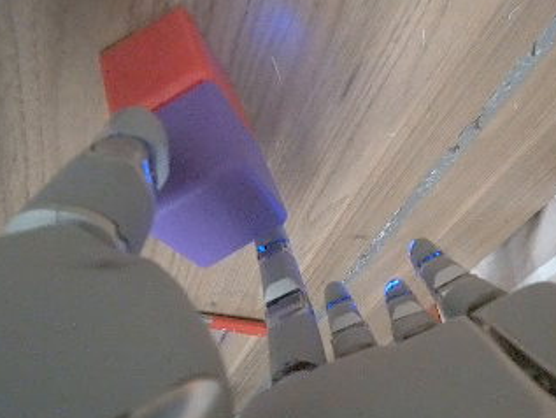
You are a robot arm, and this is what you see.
<question>Quick one: depth of pixel (537, 11)?
[a] 9 in
[b] 19 in</question>
<answer>a</answer>
<question>the depth at pixel (358, 129)?
[a] 10 in
[b] 20 in
[c] 5 in</question>
<answer>a</answer>
<question>Which would the camera see as farther away: pixel (88, 134) or pixel (465, 79)?
[a] pixel (88, 134)
[b] pixel (465, 79)</question>
<answer>b</answer>
<question>What's the 3D distance pixel (490, 51) to pixel (342, 190)?
[a] 3 in
[b] 5 in</question>
<answer>b</answer>
<question>Compare pixel (342, 190) with pixel (490, 51): which one is closer to the camera?
[a] pixel (490, 51)
[b] pixel (342, 190)</question>
<answer>a</answer>
<question>Say the depth of pixel (477, 201).
[a] 16 in
[b] 44 in
[c] 26 in</question>
<answer>a</answer>
